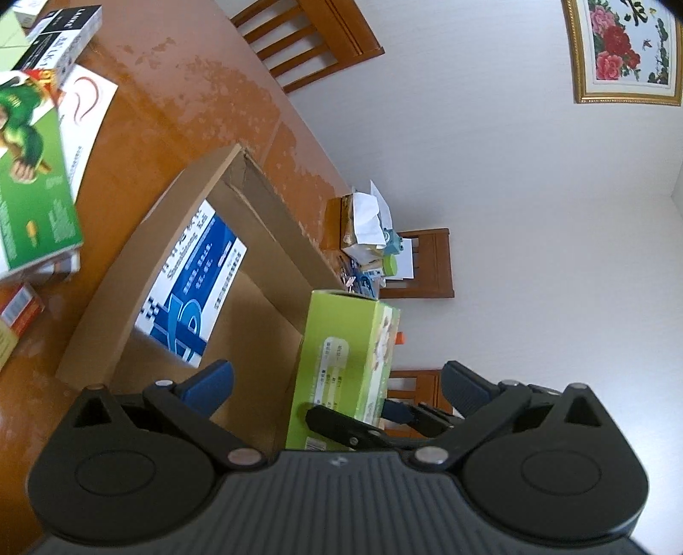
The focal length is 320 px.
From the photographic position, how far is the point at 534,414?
3.11 inches

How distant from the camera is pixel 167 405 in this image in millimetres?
76

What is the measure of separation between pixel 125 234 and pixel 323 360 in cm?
20.6

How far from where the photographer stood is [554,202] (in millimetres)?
1311

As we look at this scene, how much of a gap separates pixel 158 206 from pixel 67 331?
0.13 m

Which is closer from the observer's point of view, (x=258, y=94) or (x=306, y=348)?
(x=306, y=348)

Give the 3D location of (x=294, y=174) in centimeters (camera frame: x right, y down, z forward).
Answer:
(-7.5, -19.4, 52.2)

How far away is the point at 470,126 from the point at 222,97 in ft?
3.52

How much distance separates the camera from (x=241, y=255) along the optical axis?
1.081 feet

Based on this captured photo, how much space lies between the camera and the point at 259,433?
1.172 feet

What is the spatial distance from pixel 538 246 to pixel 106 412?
1642 millimetres

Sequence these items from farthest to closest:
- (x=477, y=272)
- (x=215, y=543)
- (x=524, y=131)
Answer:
(x=477, y=272), (x=524, y=131), (x=215, y=543)

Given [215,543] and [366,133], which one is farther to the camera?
[366,133]

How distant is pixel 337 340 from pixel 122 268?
159 mm

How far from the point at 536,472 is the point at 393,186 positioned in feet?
4.92

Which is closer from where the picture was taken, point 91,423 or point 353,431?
point 91,423

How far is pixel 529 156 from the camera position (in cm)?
114.8

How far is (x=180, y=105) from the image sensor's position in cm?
29.8

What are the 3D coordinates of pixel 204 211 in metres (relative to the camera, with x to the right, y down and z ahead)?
(-0.130, -0.074, 0.285)

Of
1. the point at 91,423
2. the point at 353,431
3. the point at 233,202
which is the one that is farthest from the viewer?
the point at 233,202

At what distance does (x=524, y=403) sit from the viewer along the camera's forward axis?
3.06 inches

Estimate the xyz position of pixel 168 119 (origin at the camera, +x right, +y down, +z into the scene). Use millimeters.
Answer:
(-189, -186, 282)

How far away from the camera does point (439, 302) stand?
1.43 meters
